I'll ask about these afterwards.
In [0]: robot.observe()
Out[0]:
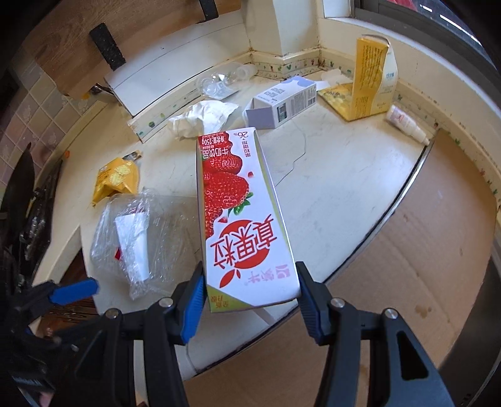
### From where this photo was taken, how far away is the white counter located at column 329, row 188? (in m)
0.173

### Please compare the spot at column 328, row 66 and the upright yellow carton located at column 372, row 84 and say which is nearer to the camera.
upright yellow carton located at column 372, row 84

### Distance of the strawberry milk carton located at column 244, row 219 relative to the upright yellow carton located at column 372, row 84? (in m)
0.211

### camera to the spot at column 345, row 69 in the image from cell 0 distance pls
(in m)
0.245

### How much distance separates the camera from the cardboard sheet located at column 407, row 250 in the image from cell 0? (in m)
0.124

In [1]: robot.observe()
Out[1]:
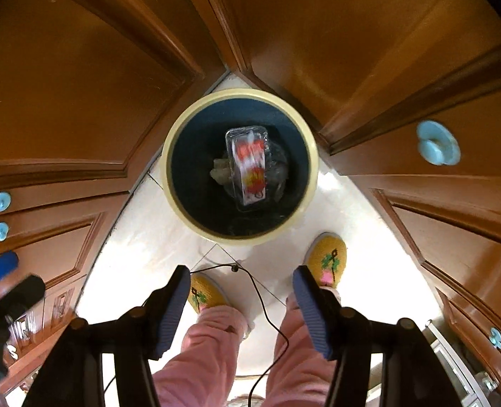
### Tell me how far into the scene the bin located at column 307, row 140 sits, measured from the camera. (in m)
0.310

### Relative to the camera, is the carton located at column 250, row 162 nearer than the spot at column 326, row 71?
no

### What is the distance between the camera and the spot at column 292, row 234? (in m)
0.562

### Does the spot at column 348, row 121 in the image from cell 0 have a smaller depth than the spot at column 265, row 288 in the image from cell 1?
yes

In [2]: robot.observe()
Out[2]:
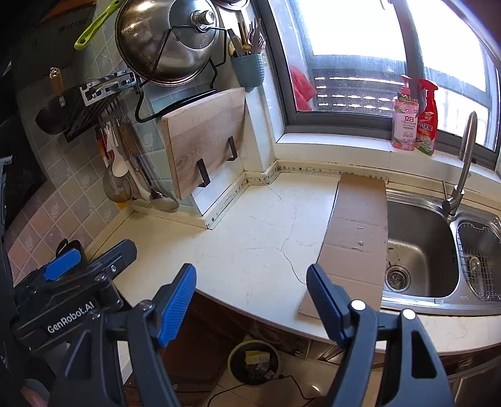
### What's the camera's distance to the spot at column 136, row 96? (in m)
0.345

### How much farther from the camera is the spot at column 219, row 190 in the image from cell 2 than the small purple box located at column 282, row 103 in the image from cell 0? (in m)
0.435

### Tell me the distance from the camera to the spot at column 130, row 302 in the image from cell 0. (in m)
0.165

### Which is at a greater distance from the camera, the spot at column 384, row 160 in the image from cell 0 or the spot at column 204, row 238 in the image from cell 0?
spot at column 384, row 160 in the image from cell 0

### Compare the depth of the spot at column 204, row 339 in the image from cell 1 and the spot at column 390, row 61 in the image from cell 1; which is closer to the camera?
spot at column 390, row 61 in the image from cell 1

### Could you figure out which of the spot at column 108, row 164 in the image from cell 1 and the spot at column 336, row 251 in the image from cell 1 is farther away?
spot at column 336, row 251 in the image from cell 1

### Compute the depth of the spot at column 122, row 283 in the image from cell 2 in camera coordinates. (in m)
0.491

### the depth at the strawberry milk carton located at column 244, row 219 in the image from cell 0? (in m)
0.112

